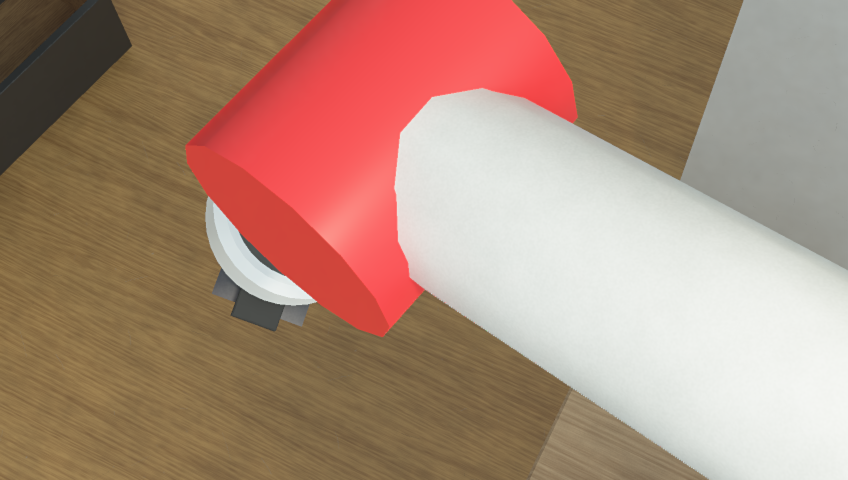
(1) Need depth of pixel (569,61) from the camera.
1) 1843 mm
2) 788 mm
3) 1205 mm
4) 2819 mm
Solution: 1) 1843 mm
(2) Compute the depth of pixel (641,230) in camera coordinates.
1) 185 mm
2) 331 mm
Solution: 2) 331 mm
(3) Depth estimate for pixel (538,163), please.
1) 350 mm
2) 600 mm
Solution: 1) 350 mm
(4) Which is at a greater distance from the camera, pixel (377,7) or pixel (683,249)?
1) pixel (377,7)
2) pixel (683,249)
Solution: 1) pixel (377,7)
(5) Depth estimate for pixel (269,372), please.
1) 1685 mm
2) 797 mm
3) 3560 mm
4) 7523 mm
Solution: 1) 1685 mm
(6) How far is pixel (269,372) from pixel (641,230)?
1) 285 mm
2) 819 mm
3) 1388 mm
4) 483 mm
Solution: 3) 1388 mm
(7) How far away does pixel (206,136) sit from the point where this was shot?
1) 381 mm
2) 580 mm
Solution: 1) 381 mm
